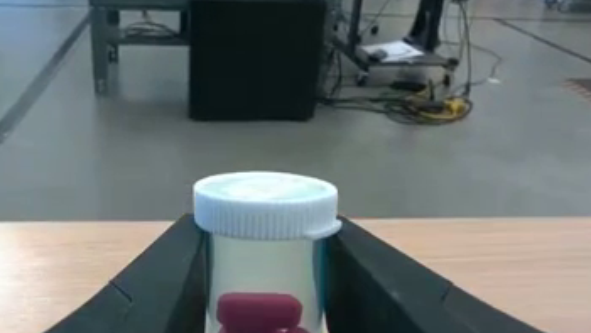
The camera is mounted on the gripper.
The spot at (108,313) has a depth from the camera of 6.5 cm.
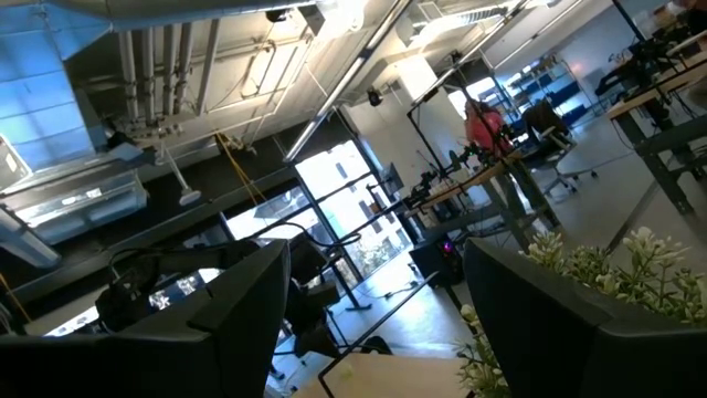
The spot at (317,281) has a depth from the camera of 71.1 cm.
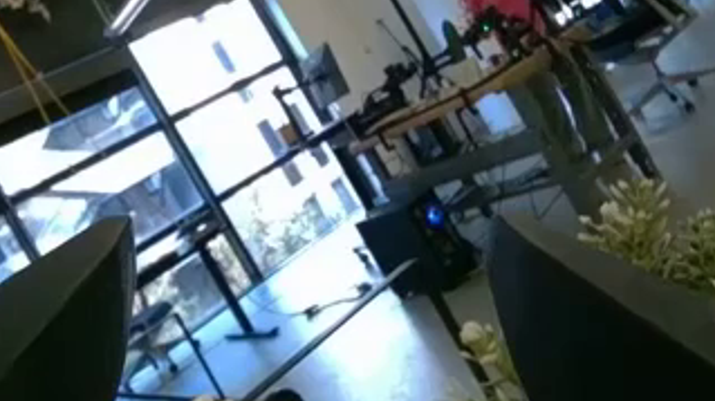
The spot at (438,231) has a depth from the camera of 352.0 cm.
